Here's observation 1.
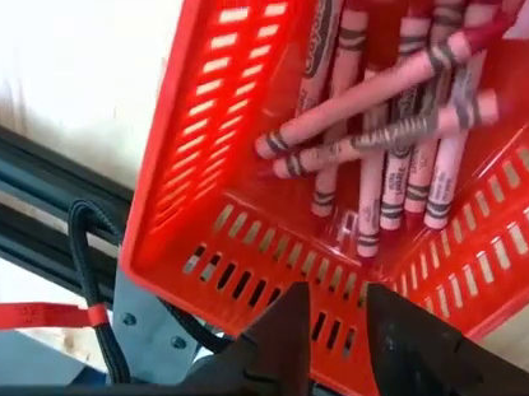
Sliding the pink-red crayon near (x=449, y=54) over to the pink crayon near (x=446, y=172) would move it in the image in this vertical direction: down.
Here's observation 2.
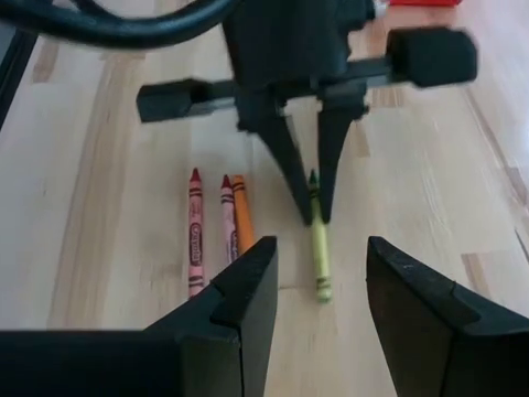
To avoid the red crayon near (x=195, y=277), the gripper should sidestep right.
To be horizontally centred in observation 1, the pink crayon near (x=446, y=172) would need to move left.
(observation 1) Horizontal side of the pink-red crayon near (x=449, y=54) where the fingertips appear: left
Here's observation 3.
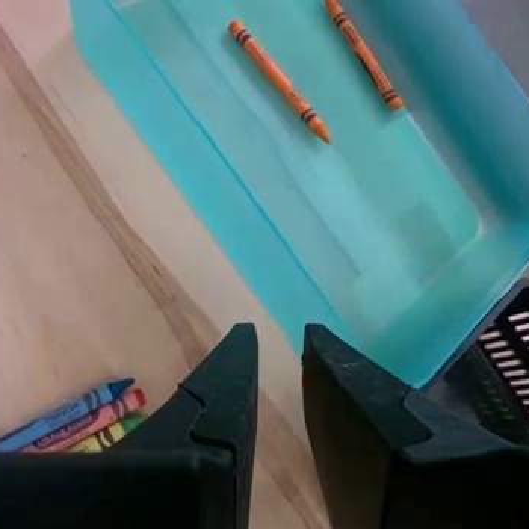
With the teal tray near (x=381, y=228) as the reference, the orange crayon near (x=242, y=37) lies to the left in the picture.
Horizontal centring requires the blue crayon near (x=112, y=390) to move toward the right.
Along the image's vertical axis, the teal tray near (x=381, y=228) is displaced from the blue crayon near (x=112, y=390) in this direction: up.
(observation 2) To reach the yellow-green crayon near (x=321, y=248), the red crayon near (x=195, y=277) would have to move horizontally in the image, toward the right.
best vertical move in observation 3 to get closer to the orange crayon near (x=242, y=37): up
